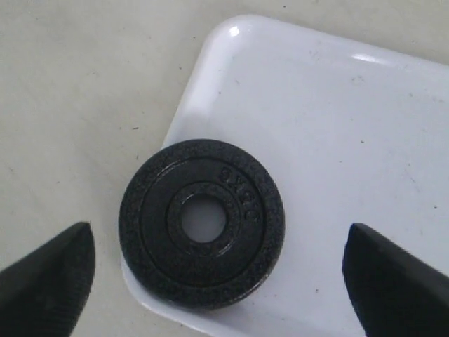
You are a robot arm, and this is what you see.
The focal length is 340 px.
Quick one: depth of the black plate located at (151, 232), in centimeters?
18.7 centimeters or so.
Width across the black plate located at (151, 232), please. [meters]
0.089 meters, roughly.
